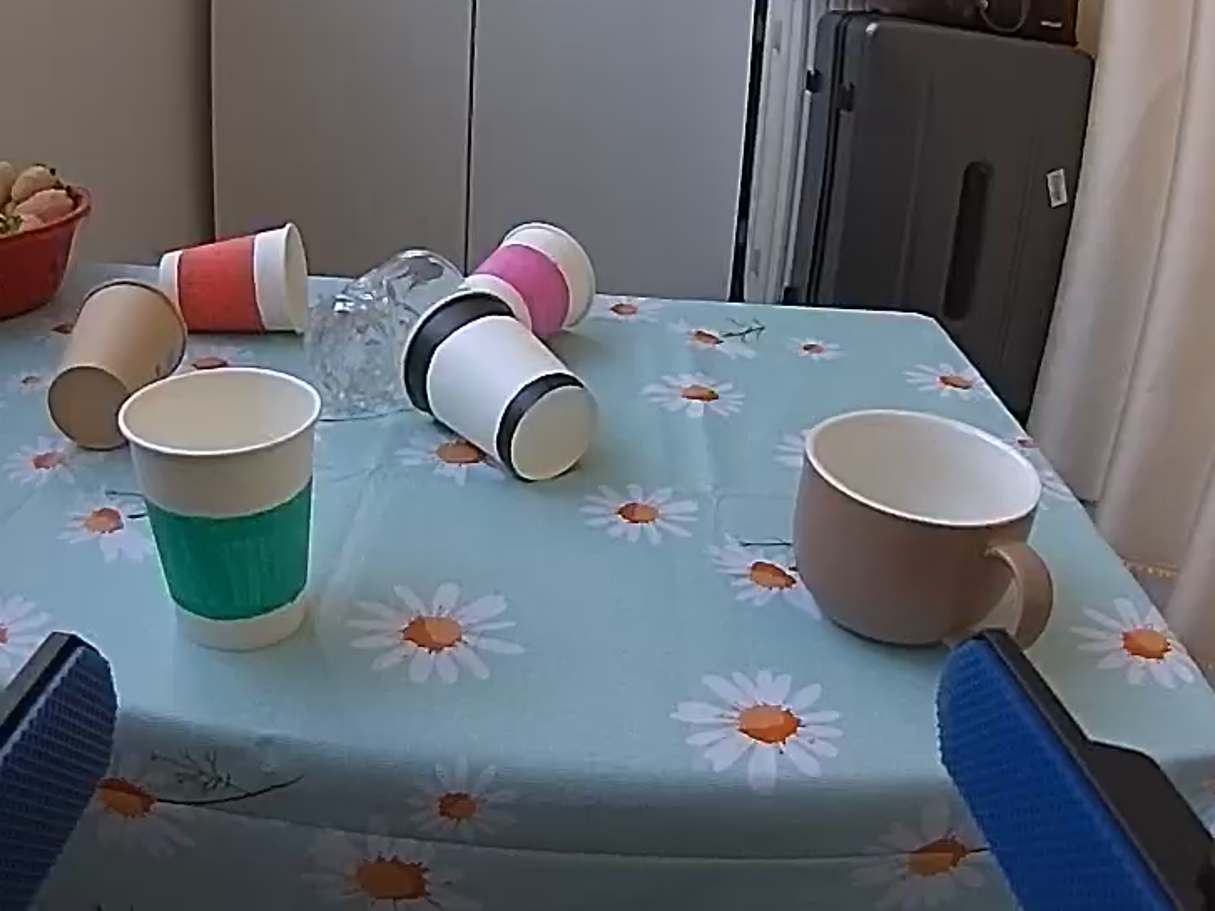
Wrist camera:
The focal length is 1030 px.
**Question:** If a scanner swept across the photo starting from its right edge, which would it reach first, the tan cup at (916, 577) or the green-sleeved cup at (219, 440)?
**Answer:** the tan cup

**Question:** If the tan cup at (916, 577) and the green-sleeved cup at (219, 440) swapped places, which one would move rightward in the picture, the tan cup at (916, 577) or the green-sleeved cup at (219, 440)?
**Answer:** the green-sleeved cup

